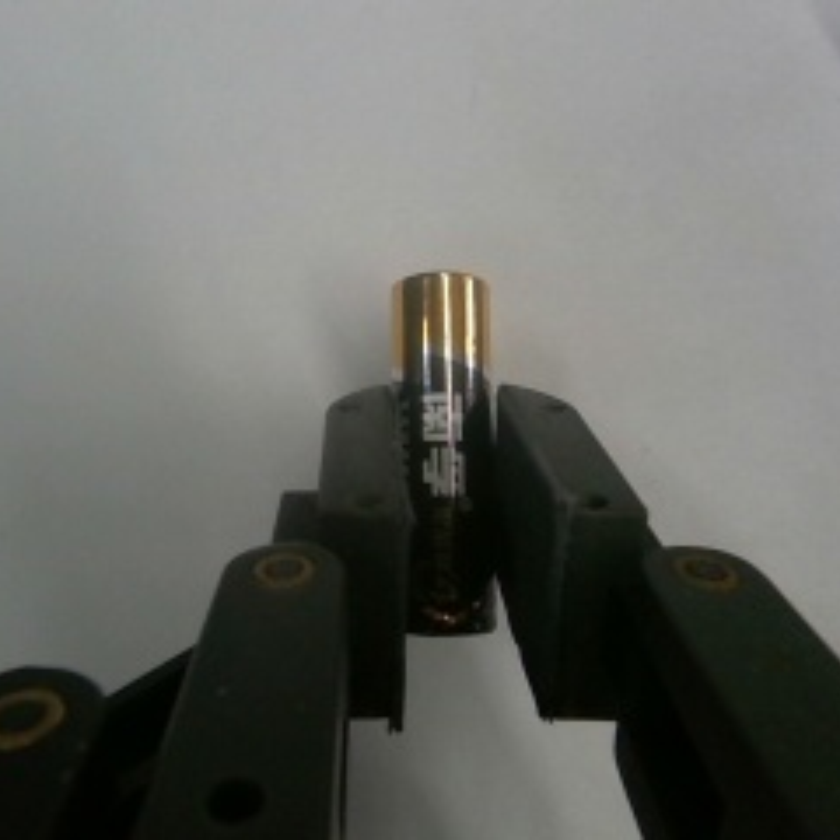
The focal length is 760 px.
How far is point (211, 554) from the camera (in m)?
0.13
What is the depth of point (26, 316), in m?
0.14
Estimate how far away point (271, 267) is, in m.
0.14
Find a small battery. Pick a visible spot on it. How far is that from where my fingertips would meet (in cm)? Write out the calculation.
Where the fingertips would meet: at (433, 463), depth ≈ 11.2 cm
Small battery: at (439, 337), depth ≈ 9.4 cm
Ahead = object depth - fingertip depth = 9.4 - 11.2 = -1.8 cm
Right of the fingertips ≈ -0.1 cm
Down from the fingertips ≈ -1.7 cm
Straight-line distance = √(ahead² + right² + down²) = √((-1.8)² + (-0.1)² + (-1.7)²) = 2.5 cm
